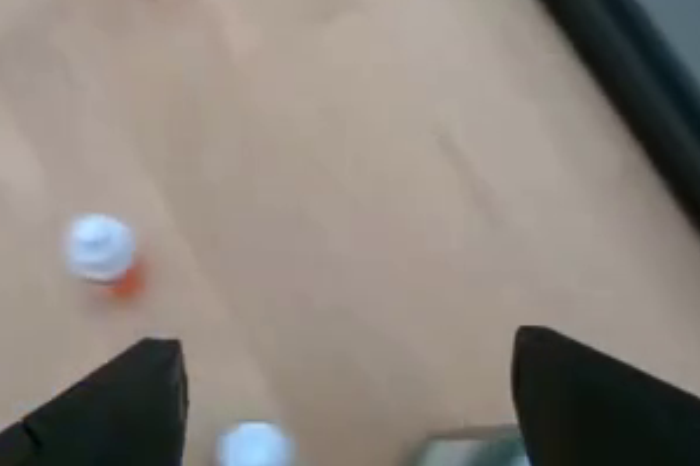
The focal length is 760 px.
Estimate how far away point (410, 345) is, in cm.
24.1
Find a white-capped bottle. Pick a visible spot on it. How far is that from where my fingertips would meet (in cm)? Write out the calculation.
Where the fingertips would meet: at (356, 357), depth ~ 10.9 cm
White-capped bottle: at (254, 457), depth ~ 19.1 cm
Forward = object depth - fingertip depth = 19.1 - 10.9 = 8.2 cm
Right of the fingertips ~ -1.8 cm
Down from the fingertips ~ 3.9 cm
Distance = sqrt(forward**2 + right**2 + down**2) = sqrt(8.2**2 + (-1.8)**2 + 3.9**2) = 9.3 cm
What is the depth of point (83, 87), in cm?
25.7
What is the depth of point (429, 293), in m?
0.247
